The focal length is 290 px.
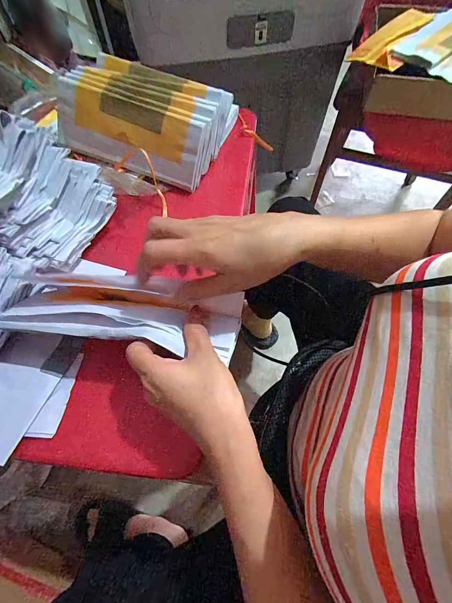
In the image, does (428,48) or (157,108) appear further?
(428,48)

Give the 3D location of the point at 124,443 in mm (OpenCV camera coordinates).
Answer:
(-99, 138, 281)

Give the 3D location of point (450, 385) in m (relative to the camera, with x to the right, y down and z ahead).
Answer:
(0.118, 0.044, 0.149)

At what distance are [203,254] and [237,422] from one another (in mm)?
134

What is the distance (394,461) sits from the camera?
0.473 ft

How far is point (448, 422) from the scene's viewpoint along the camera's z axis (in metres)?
0.139

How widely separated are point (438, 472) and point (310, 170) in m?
1.288

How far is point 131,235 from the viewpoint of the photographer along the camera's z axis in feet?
1.398

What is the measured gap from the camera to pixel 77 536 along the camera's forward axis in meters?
0.632

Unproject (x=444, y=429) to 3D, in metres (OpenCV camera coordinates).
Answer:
(0.107, 0.063, 0.138)

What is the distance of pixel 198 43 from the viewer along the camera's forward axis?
0.755 meters

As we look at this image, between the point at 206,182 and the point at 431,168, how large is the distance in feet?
1.943

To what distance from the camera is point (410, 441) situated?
0.146 metres

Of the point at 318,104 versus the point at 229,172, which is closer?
the point at 229,172

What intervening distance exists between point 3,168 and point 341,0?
3.062 ft

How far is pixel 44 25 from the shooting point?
1.124 m

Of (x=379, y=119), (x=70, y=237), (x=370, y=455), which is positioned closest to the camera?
(x=370, y=455)

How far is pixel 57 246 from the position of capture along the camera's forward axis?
1.169 ft

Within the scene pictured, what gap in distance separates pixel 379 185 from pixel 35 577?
1.559 meters

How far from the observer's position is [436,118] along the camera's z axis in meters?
0.609

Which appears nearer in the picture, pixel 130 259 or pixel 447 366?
pixel 447 366

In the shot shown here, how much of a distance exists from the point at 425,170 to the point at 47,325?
0.907 metres

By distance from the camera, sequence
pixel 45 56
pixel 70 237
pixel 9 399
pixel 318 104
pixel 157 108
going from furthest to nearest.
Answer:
pixel 45 56 → pixel 318 104 → pixel 157 108 → pixel 70 237 → pixel 9 399
